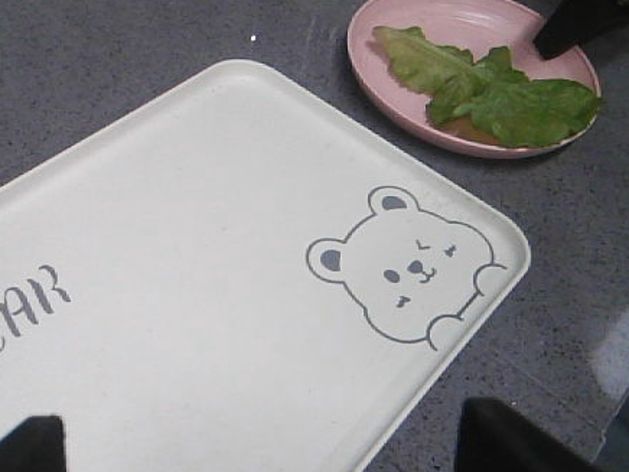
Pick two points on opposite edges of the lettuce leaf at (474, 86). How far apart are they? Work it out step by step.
True size ~ 15.7 cm
Opposite edges: (390, 62), (591, 121)
Size in pixels = sqrt((591 - 390)**2 + (121 - 62)**2) = 209 px
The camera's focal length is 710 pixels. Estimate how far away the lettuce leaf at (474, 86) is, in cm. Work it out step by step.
Depth = focal length * true size / size in pixels = 710 * 15.7 / 209 = 53.3 cm
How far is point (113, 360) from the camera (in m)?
0.38
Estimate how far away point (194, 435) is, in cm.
36.3
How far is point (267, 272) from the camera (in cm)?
43.2
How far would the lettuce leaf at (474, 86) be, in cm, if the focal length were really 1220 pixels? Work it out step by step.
Depth = focal length * true size / size in pixels = 1220 * 15.7 / 209 = 91.6 cm
